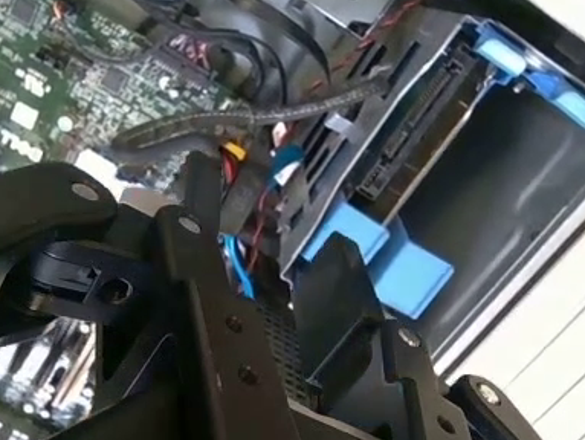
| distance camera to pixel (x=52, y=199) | 3.9 in |
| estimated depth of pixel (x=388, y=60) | 9.9 in |
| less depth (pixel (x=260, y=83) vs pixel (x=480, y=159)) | Pixel (x=480, y=159) |
